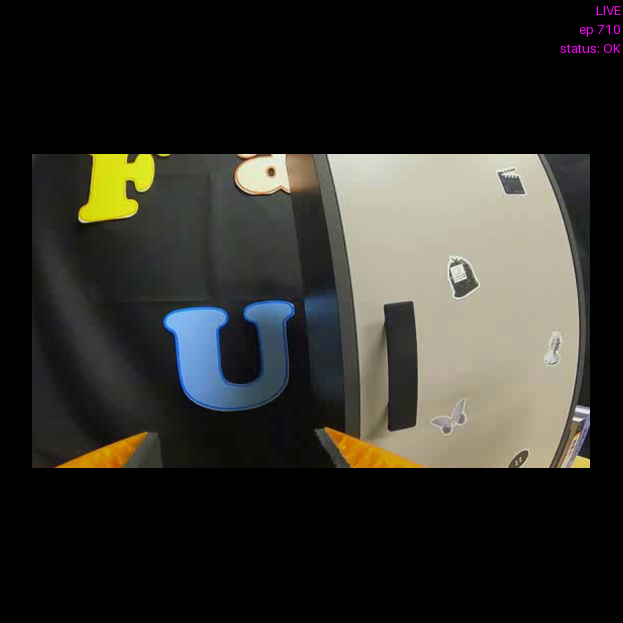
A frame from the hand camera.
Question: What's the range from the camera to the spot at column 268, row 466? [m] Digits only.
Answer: 0.758

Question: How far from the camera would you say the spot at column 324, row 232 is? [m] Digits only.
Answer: 0.329

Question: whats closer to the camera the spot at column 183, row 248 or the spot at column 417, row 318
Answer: spot at column 417, row 318

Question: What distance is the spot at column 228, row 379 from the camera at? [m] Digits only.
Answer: 0.737

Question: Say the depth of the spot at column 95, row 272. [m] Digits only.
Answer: 0.652

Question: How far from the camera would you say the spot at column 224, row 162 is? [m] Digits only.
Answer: 0.762

